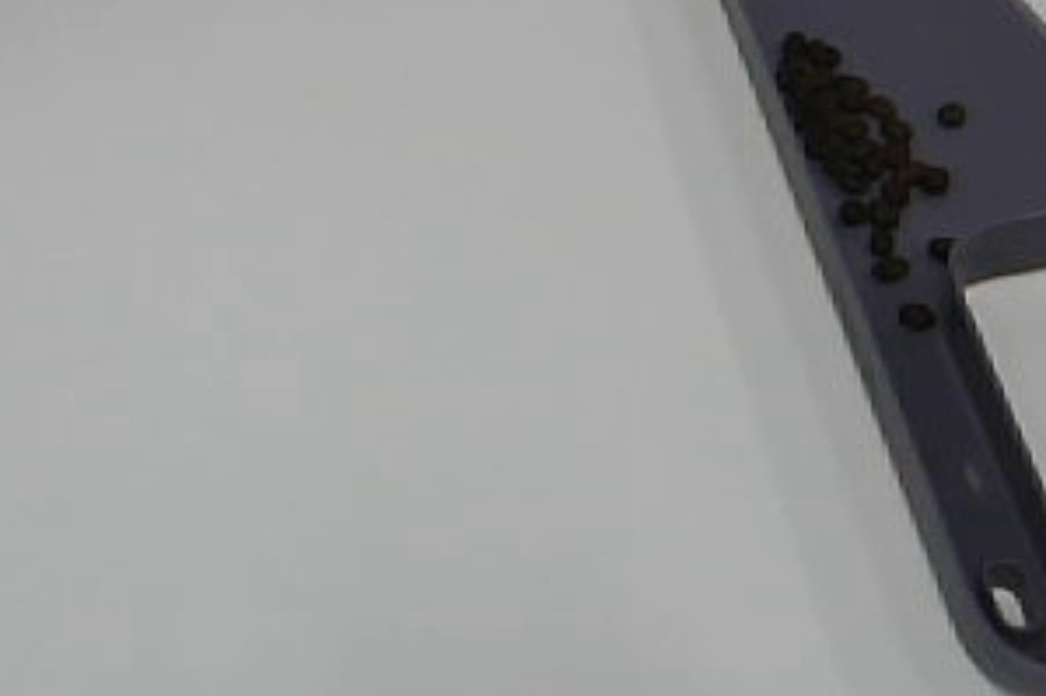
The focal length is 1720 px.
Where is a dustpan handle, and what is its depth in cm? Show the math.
Position in the image: (1012, 557)
Edge pixels: (916, 514), (1033, 467)
Span in pixels = sqrt((1033 - 916)**2 + (514 - 467)**2) = 126 px
True span ~ 3.2 cm
Distance from the camera = focal length * true span / span in pixels = 1720 * 3.2 / 126 = 43.7 cm
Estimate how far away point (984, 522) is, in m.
0.436
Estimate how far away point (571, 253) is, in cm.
52.7
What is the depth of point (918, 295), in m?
0.496
